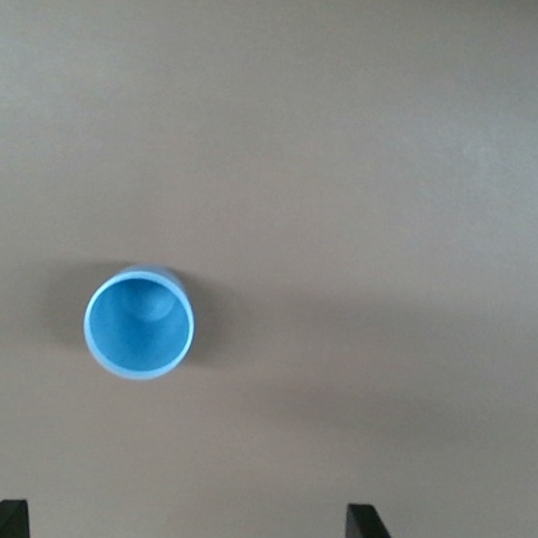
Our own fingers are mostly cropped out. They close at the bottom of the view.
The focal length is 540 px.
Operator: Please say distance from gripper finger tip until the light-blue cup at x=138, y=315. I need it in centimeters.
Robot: 34.1 centimeters
